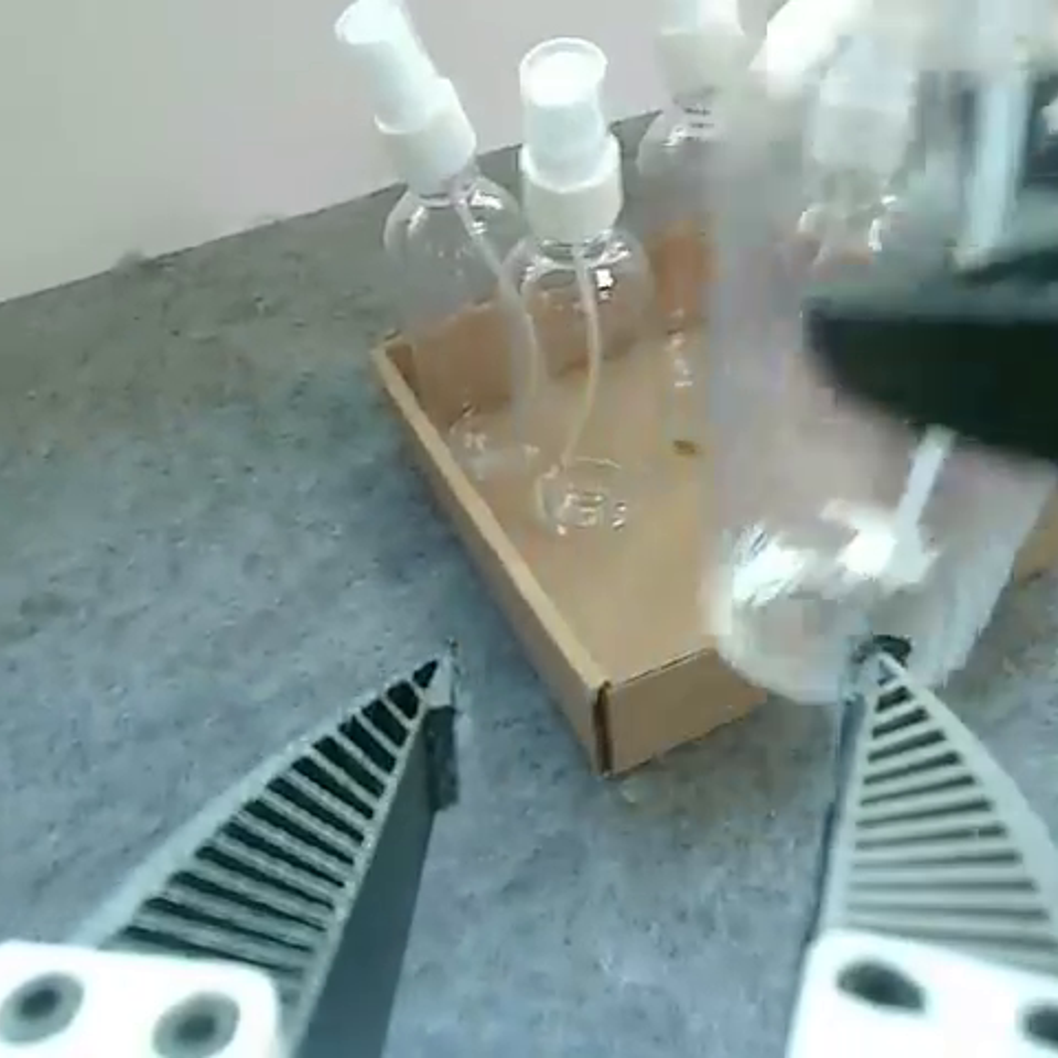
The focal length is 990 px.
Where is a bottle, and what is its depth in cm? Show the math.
Position in the image: (580, 274)
Endpoints: (519, 292), (650, 275)
Apparent size = √((650 - 519)² + (292 - 275)²) = 132 px
Real size ≈ 3.4 cm
Depth = focal length · real size / apparent size = 990 · 3.4 / 132 = 25.5 cm
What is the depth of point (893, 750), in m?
0.102
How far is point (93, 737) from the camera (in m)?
0.285
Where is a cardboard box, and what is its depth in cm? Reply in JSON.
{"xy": [600, 605], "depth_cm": 28.9}
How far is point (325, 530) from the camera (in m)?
0.326
